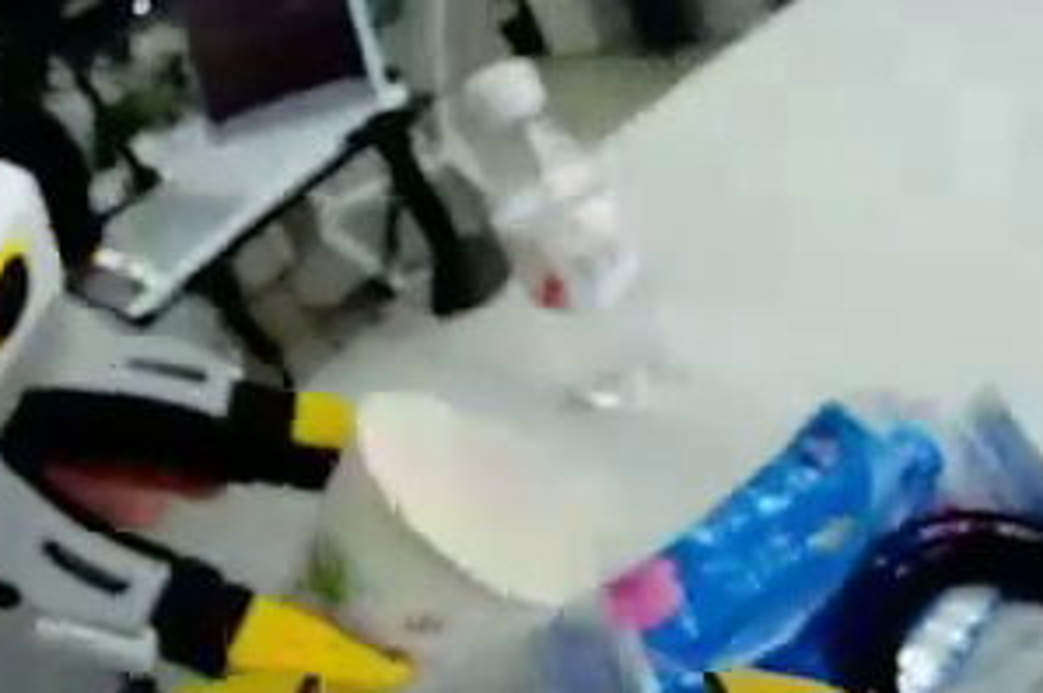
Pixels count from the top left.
Any idea how wide the paper cup at (x=456, y=537) is?
Approximately 0.068 meters.
Any idea how wide the bottle at (x=558, y=215) is?
Approximately 0.055 meters.
